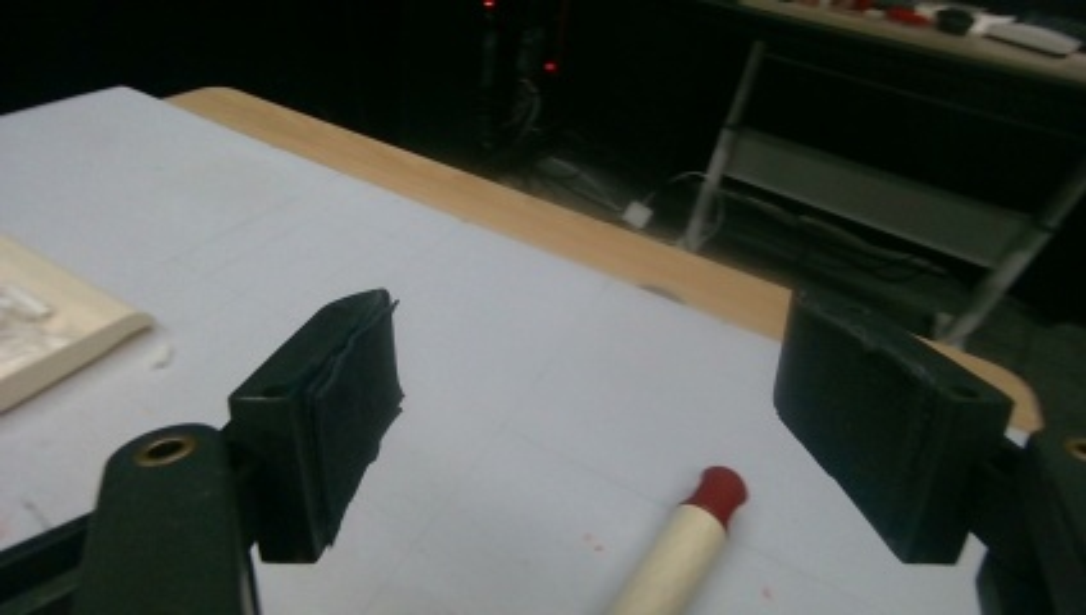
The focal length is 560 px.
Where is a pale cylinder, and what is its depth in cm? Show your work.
Pixel: (662, 585)
Endpoints: (648, 556), (696, 586)
Apparent span = √((696 − 648)² + (586 − 556)²) = 57 px
True span ≈ 2.1 cm
Depth = focal length × true span ÷ apparent span = 560 × 2.1 ÷ 57 = 20.6 cm
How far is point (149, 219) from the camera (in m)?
0.38
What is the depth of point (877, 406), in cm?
7.8
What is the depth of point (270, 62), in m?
1.33
